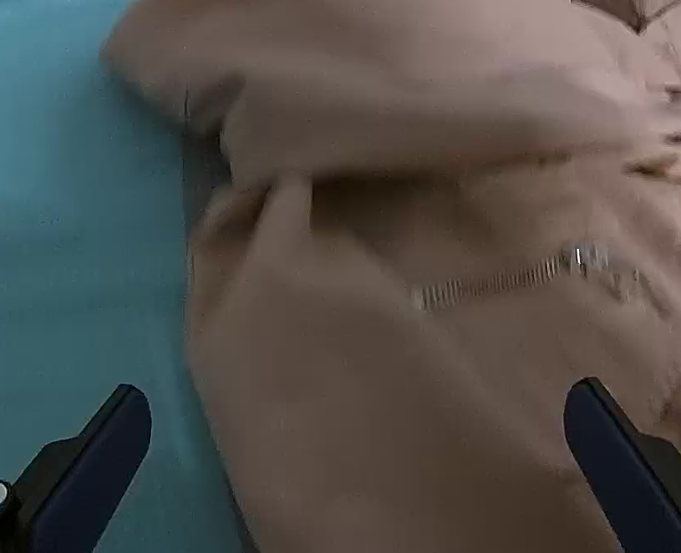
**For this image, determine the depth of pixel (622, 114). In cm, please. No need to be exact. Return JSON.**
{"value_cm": 22}

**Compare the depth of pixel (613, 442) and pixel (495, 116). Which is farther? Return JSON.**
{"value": "pixel (495, 116)"}

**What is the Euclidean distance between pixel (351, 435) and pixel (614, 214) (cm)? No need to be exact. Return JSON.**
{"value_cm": 17}

